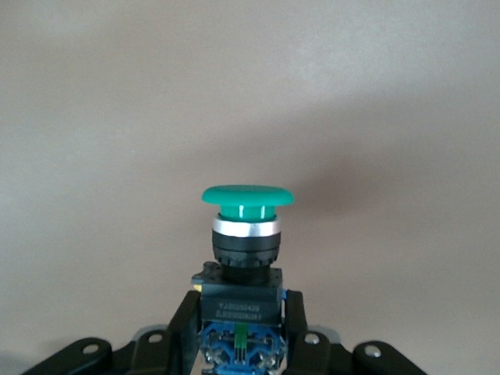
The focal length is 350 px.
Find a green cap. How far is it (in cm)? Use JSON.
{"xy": [245, 203], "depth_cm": 14.7}
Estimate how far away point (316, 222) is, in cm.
42.0
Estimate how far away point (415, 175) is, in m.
0.39
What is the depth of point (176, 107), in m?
0.41
